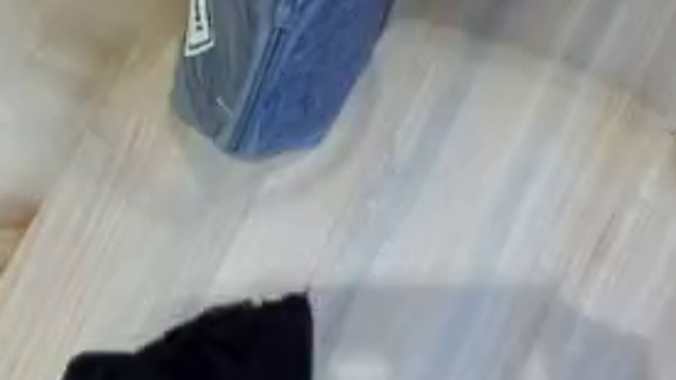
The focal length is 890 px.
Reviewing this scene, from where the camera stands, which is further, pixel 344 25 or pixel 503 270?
pixel 503 270

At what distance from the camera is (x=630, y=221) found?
0.43 m

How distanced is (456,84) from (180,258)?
160 mm

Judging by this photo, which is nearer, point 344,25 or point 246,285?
point 344,25

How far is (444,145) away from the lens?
0.44m

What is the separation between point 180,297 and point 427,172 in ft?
0.44

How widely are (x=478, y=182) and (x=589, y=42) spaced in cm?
8.9

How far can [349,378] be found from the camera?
0.42 meters

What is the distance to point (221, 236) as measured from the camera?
428 millimetres

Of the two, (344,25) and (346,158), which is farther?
(346,158)

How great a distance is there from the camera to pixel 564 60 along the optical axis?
1.468 feet

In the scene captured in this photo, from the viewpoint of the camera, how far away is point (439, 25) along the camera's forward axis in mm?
450

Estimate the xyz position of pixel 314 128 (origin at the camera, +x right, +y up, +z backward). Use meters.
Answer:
(-0.011, 0.028, -0.421)

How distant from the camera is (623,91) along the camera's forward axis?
0.45m

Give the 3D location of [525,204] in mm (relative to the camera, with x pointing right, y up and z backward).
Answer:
(90, -7, -434)

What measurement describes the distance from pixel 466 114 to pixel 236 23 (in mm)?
129

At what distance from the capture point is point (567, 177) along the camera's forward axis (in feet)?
1.43

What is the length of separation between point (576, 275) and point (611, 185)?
0.05 m

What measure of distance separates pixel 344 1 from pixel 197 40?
0.07 m

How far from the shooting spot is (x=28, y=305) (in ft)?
1.38

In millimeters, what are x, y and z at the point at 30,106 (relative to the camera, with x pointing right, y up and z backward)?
(-151, 41, -439)
